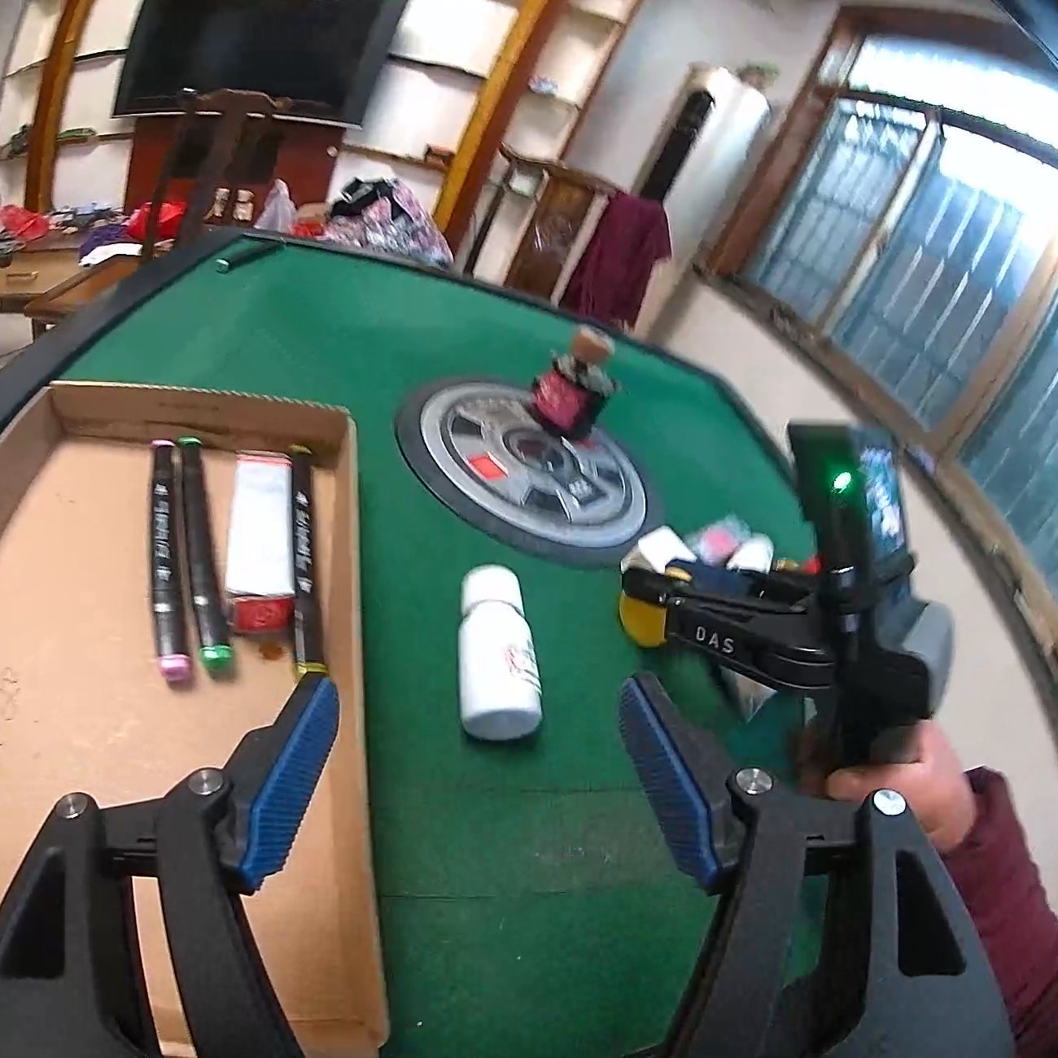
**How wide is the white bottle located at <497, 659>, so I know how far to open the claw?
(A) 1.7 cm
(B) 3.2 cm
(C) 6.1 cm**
B

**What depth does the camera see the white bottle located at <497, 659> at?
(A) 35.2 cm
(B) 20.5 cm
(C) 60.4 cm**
B

